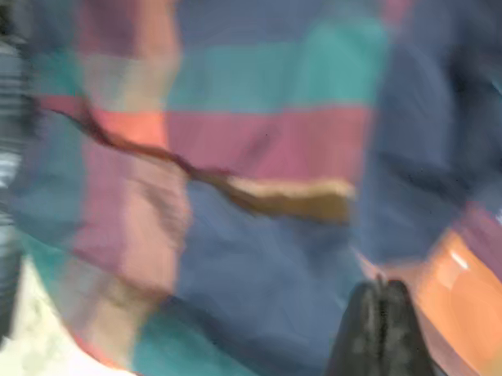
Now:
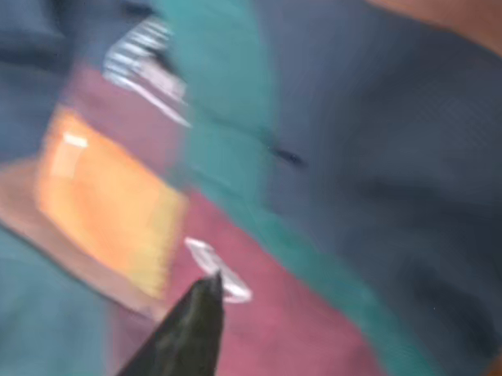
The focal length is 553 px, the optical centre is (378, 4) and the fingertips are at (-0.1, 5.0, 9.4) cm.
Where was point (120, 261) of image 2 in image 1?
[483, 368]
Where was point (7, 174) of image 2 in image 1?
[399, 271]
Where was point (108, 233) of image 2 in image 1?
[475, 342]
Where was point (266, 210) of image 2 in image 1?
out of view
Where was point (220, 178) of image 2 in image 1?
out of view
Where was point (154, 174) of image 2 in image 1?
out of view
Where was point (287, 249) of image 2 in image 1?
out of view
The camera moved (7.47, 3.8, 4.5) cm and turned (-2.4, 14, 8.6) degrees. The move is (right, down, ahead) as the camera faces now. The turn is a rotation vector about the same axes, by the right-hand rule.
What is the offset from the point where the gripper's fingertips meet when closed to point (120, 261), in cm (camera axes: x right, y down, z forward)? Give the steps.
Match in image 1: (483, 368)
Lens distortion: small
Corrected for the turn = (483, 368) rotated by (2.4, -14, -8.6) degrees = (395, 318)
Shift in x = 395 - 120 = 275 px
Pixels from centre = 395 - 378 = 17 px
Depth = (focal length * move right - pixels from centre * move ahead) / shift = (553 * 7.47 - 17 * 4.5) / 275 = (4130.91 - 76.5) / 275 = 4054.41 / 275 = 14.7 cm
Right of the camera ≈ -6.9 cm
Down from the camera ≈ 6.4 cm
From the fingertips = (right, down, depth) - fingertips = (-6.9, 6.4, 14.7) - (-0.1, 5.0, 9.4) = (-6.8, 1.4, 5.3) cm
Between the fingers? no
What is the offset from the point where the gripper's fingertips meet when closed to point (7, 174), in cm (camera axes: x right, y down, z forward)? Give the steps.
Match in image 1: (399, 271)
Lens distortion: small
Corrected for the turn = (399, 271) rotated by (2.4, -14, -8.6) degrees = (302, 250)
Shift in x = 302 - 7 = 295 px
Pixels from centre = 302 - 378 = -76 px
Depth = (focal length * move right - pixels from centre * move ahead) / shift = (553 * 7.47 - (-76) * 4.5) / 295 = (4130.91 - (-342)) / 295 = 4472.91 / 295 = 15.2 cm
Right of the camera ≈ -10.2 cm
Down from the camera ≈ 4.4 cm
From the fingertips = (right, down, depth) - fingertips = (-10.2, 4.4, 15.2) - (-0.1, 5.0, 9.4) = (-10.1, -0.6, 5.8) cm
Between the fingers? no
